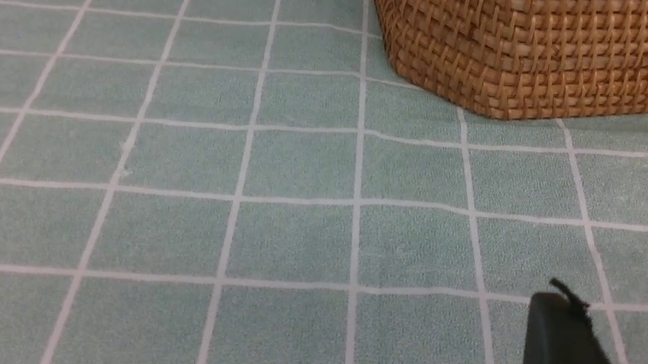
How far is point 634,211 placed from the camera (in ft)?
0.907

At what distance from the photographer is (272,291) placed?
245mm

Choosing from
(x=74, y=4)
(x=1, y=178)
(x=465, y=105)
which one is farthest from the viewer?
(x=74, y=4)

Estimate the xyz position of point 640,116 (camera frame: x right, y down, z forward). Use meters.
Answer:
(0.154, -0.032, 0.316)

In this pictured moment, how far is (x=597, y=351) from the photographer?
0.089 metres

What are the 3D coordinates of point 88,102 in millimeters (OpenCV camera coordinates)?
(-104, -36, 308)

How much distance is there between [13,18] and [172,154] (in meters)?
0.128

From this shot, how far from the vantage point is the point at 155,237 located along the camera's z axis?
26.0 centimetres

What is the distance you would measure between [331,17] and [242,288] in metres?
0.178

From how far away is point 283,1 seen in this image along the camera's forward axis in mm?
372

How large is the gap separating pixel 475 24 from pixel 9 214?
0.660 ft

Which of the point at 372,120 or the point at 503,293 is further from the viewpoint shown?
the point at 372,120

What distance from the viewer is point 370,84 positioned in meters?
0.326

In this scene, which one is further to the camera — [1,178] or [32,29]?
[32,29]

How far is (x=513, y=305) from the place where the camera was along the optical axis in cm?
24.3

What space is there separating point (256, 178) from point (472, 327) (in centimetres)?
10.7

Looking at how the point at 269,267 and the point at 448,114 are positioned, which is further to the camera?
the point at 448,114

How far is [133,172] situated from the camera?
28.2 cm

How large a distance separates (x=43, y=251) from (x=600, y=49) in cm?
23.9

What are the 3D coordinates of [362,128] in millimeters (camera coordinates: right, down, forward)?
(18, -25, 304)

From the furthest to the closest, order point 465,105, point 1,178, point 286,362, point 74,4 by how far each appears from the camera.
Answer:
point 74,4, point 465,105, point 1,178, point 286,362

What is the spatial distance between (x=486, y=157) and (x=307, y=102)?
0.286ft

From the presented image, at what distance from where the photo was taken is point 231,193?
27.6 cm
